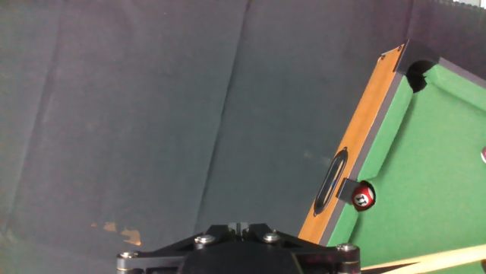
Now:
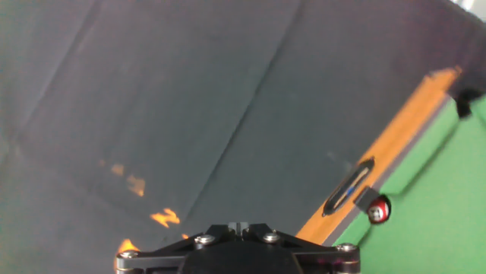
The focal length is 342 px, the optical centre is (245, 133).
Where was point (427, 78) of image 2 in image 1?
[380, 60]
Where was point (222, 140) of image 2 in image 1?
[201, 168]
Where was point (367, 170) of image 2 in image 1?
[342, 161]
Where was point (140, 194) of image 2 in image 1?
[138, 243]
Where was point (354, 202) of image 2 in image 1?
[336, 196]
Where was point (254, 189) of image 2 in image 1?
[244, 207]
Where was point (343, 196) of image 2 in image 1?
[329, 191]
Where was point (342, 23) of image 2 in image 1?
[285, 28]
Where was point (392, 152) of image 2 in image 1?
[361, 139]
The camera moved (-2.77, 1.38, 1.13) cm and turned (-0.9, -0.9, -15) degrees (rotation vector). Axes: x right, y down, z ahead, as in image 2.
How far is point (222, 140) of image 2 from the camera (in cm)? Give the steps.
Same point in image 1: (201, 168)
Lens distortion: small
With the camera's turn undone = (201, 168) rotated by (0.9, 0.9, 15) degrees = (200, 151)
Parallax in x = 200 - 222 = -22 px
Pixels from centre = 200 - 245 = -45 px
Depth = (focal length * move right - pixels from centre * move ahead) / parallax = (342 * (-2.77) - (-45) * 1.13) / (-22) = (-947.34 - (-50.85)) / (-22) = -896.49 / (-22) = 40.7 cm
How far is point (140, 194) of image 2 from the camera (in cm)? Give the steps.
Same point in image 1: (138, 243)
Lens distortion: small
With the camera's turn undone = (138, 243) rotated by (0.9, 0.9, 15) degrees = (120, 206)
Parallax in x = 120 - 140 = -20 px
Pixels from centre = 120 - 245 = -125 px
Depth = (focal length * move right - pixels from centre * move ahead) / parallax = (342 * (-2.77) - (-125) * 1.13) / (-20) = (-947.34 - (-141.25)) / (-20) = -806.09 / (-20) = 40.3 cm
